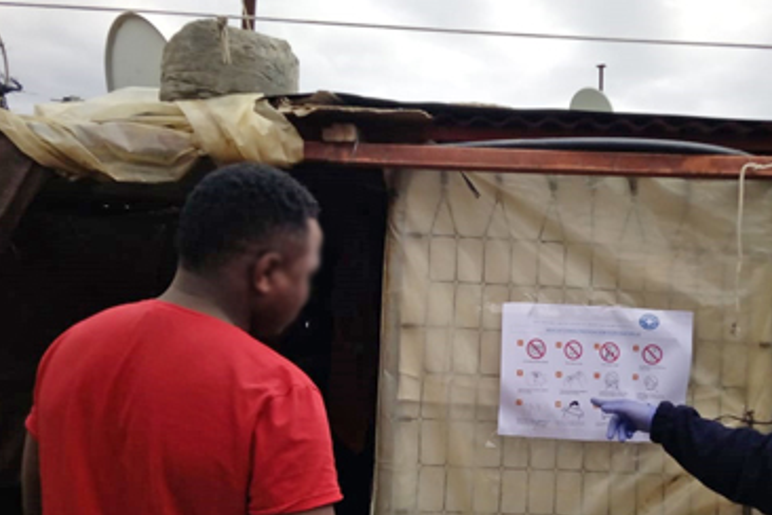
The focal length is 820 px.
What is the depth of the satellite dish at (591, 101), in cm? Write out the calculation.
Edge pixels: (569, 105), (612, 107)
Real span ~ 30.3 cm
Apparent span = sqrt((612 - 569)**2 + (107 - 105)**2) = 43 px
Depth = focal length * real span / apparent span = 820 * 30.3 / 43 = 577.8 cm
